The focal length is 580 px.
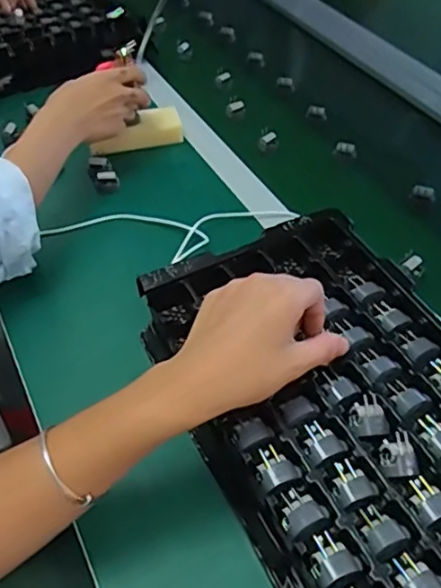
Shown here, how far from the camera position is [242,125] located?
798 millimetres

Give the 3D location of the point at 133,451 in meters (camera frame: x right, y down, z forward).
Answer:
(-0.055, 0.099, 0.372)

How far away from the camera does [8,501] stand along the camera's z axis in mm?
366

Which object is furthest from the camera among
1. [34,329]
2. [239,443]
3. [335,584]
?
[34,329]

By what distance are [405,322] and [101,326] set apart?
0.338 m

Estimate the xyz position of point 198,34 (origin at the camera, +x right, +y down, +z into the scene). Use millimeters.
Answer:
(-35, -400, 888)

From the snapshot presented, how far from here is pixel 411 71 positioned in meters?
1.477

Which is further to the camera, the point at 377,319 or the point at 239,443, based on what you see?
the point at 377,319

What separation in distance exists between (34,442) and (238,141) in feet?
1.718

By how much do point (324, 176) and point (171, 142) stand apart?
0.673ft

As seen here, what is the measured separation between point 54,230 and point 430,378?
41.8cm

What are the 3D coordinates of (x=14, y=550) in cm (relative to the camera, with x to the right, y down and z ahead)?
(-13.1, 16.4, 37.8)

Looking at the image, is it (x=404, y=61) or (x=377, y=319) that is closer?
(x=377, y=319)

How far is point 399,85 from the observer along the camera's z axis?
4.988 feet

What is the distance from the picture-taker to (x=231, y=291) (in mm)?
410

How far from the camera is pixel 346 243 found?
516mm

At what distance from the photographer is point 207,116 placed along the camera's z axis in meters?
0.830

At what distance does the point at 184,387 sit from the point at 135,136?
1.462ft

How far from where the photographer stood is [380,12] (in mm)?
1734

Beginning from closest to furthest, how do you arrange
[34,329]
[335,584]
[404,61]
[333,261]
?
[335,584] → [333,261] → [34,329] → [404,61]

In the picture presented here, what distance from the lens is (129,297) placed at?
0.652 m

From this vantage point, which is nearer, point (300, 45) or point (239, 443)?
point (239, 443)

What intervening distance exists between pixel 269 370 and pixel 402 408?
0.357 feet
